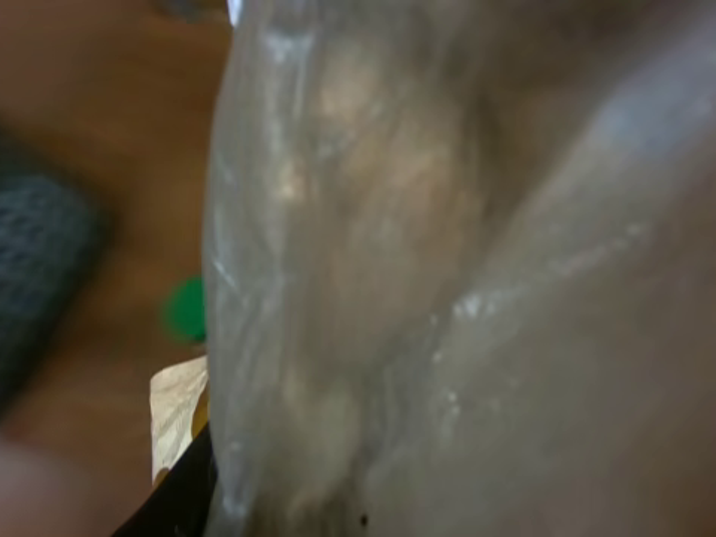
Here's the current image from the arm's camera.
(1) Calculate the distance from pixel (124, 476) to pixel (126, 234).
A. 0.040 meters
B. 0.296 meters
C. 0.078 meters
D. 0.152 meters
Solution: B.
(2) How far is pixel (111, 476) from me, looking through this camera?
A. 0.294 meters
B. 0.496 meters
C. 0.839 meters
D. 0.174 meters
Solution: B.
(3) Pixel (124, 476) — depth?
A. 0.717 meters
B. 0.493 meters
Solution: B.
(4) Tell me how far into the scene pixel (126, 234) sits, measured from the camera.
A. 0.389 meters
B. 0.613 meters
C. 0.247 meters
Solution: B.
(5) does pixel (123, 448) exceed 0.2 meters in distance from the camera
A. Yes
B. No
Solution: A.
(6) How far does the camera sit from pixel (105, 324)?
A. 0.570 meters
B. 2.195 meters
C. 0.290 meters
D. 1.118 meters
Solution: A.
(7) What distance separates pixel (155, 91) from the camera?
A. 2.415 meters
B. 1.301 meters
C. 0.701 meters
D. 0.377 meters
Solution: C.
